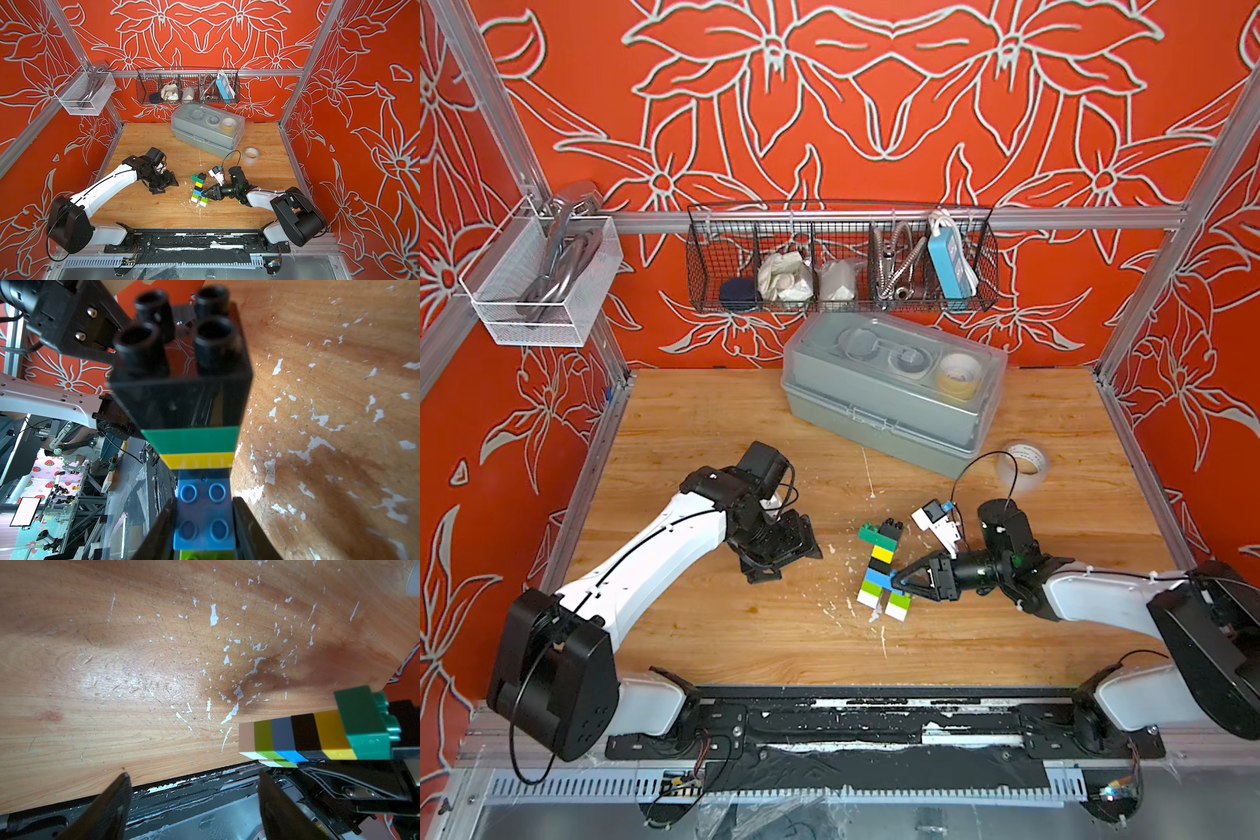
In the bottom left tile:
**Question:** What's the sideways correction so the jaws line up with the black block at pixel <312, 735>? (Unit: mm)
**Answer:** Right: 117 millimetres

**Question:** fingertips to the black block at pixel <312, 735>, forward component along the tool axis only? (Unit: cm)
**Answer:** 6.3 centimetres

